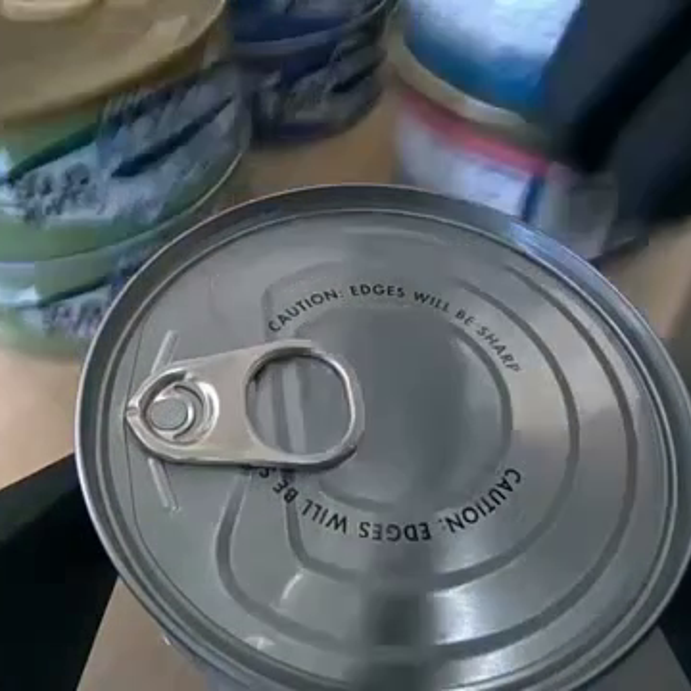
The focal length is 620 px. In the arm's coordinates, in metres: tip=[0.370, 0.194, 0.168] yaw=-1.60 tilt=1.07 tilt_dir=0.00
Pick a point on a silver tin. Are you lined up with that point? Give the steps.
Silver tin: at (390, 432)
Spot straight below the gripper: (373, 460)
Gap right in the picture ≈ 0.001 m
Gap up in the picture ≈ -0.009 m (as if seen from straight overhead; perspective puts the point's pixel above the landing spot)
Picture right, in the arm's axes = (cos(yaw), sin(yaw)) = (cos(-1.60), sin(-1.60)) = (-0.029, -1.000)
Picture up, in the arm's axes = (-sin(yaw), cos(yaw)) = (1.000, -0.029)
Move = gap right × picture right + gap up × picture up = 0.001 × (-0.029, -1.000) + (-0.009) × (1.000, -0.029) = (-0.009, -0.001) m
New position = tip + move = (0.370, 0.194) + (-0.009, -0.001) = (0.361, 0.193) m
Length of the move = √((-0.009)² + (-0.001)²) = 0.009 m
Lined up (within 0.02 m)? 0.009 < 0.02, so yes
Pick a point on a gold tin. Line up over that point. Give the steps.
Gold tin: at (12, 87)
Spot straight below the gripper: (373, 460)
Gap right in the picture ≈ -0.061 m
Gap up in the picture ≈ 0.048 m
Picture right, in the arm's axes = (cos(yaw), sin(yaw)) = (cos(-1.60), sin(-1.60)) = (-0.029, -1.000)
Picture up, in the arm's axes = (-sin(yaw), cos(yaw)) = (1.000, -0.029)
Move = gap right × picture right + gap up × picture up = -0.061 × (-0.029, -1.000) + 0.048 × (1.000, -0.029) = (0.050, 0.060) m
New position = tip + move = (0.370, 0.194) + (0.050, 0.060) = (0.420, 0.254) m
Length of the move = √(0.050² + 0.060²) = 0.078 m
Lined up to begin with (within 0.02 m)? 0.078 ≥ 0.02, so no
